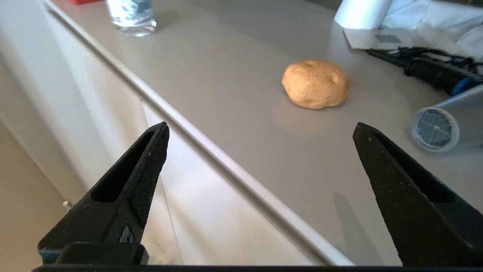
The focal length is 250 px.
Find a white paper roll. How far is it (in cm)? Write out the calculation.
Position in the image: (361, 13)
Opposite edges: (336, 14), (385, 14)
Size in the image = 385 - 336 = 49 px
True size ≈ 10.0 cm
Distance from the camera = focal length * true size / size in the image = 250 * 10.0 / 49 = 51.0 cm
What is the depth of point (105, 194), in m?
0.081
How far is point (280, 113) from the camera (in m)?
0.304
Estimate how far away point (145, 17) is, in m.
0.433
